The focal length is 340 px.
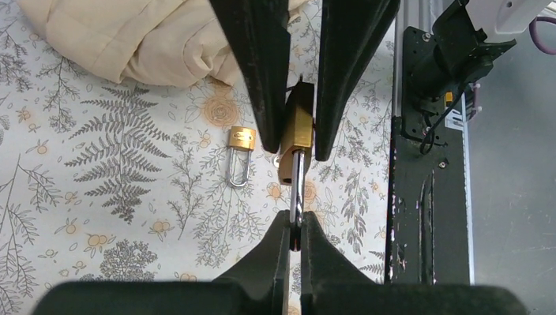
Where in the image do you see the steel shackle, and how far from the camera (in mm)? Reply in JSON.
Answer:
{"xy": [297, 185], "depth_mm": 127}

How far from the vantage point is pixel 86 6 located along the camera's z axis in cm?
37.7

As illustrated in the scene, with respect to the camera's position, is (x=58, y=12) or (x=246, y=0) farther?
(x=58, y=12)

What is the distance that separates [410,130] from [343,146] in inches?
4.24

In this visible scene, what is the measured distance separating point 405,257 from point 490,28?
0.285 metres

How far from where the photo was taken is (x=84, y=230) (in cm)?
34.5

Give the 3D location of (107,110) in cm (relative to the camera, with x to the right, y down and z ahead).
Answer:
(-18.9, -5.1, 39.2)

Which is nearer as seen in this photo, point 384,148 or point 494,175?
point 384,148

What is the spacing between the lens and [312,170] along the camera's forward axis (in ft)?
1.406

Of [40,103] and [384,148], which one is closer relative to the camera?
[40,103]

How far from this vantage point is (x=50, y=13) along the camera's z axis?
1.239 feet

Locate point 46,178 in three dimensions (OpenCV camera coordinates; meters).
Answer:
(-0.231, 0.021, 0.354)

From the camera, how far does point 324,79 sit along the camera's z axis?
119 millimetres

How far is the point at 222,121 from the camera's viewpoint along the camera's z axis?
0.421 meters

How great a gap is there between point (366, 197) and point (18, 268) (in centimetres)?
37.5

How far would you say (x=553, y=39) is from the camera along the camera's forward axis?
25.87 inches

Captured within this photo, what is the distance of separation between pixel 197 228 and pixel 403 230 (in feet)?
0.854

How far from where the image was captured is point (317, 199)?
0.417 m
